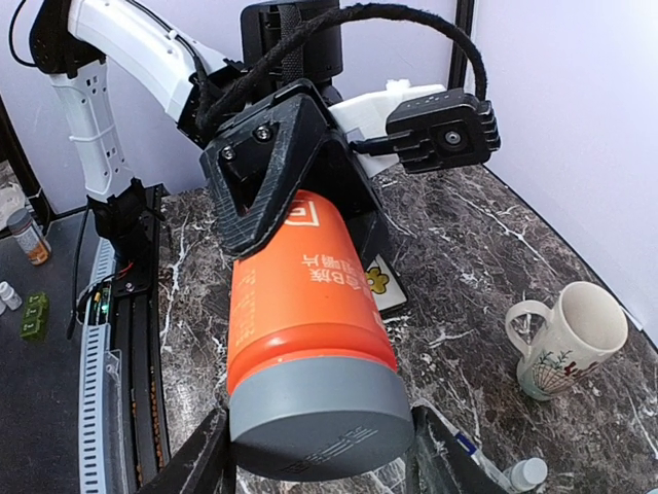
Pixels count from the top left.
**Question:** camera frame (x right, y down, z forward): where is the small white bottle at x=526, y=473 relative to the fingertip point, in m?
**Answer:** (0.199, 0.165, 0.156)

